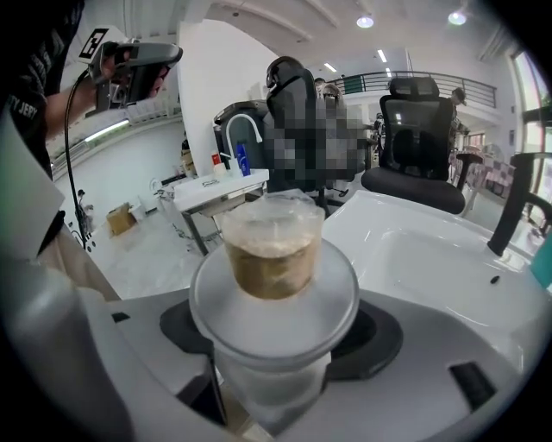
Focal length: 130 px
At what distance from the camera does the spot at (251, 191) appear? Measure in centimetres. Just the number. 68.3
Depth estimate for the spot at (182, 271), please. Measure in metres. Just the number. 1.172
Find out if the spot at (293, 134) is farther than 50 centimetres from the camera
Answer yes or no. yes
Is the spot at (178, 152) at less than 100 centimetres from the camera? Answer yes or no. no
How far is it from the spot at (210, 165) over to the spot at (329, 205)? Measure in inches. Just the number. 49.5
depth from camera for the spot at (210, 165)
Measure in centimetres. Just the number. 121.5
